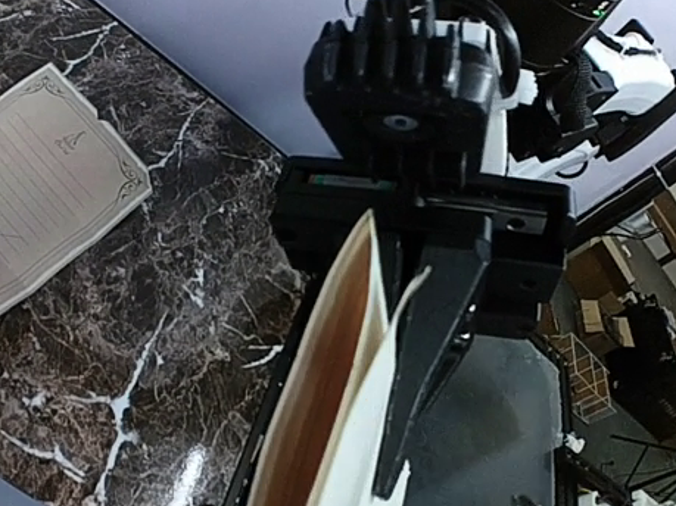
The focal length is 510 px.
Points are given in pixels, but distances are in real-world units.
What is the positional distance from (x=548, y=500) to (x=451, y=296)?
68.9cm

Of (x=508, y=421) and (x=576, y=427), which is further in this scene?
(x=576, y=427)

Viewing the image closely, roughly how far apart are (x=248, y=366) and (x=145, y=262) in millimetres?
138

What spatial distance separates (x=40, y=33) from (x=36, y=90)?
13.0 centimetres

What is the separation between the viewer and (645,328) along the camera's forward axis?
121.27 inches

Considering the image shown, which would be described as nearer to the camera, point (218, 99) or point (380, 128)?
point (380, 128)

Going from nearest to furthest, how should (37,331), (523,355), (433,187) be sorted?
1. (433,187)
2. (37,331)
3. (523,355)

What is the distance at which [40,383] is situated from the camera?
328 mm

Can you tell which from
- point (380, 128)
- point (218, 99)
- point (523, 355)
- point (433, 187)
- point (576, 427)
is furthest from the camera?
point (576, 427)

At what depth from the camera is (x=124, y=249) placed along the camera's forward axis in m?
0.44

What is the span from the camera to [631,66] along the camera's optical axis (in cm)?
31.0

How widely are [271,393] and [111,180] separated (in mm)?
255

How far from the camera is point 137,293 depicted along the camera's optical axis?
1.406ft

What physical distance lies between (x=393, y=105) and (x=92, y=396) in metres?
0.35

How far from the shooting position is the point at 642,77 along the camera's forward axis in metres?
0.32

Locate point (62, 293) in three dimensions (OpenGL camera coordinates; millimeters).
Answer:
(-229, -33, -378)

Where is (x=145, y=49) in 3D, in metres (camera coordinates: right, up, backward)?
(-0.259, 0.272, -0.606)

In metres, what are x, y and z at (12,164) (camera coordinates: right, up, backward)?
(-0.301, 0.083, -0.396)

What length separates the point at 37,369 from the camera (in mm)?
331

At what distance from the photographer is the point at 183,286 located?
0.47 m

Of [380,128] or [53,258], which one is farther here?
[53,258]

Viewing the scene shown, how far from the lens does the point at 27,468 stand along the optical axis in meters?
0.29

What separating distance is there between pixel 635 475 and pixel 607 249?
5.294 ft
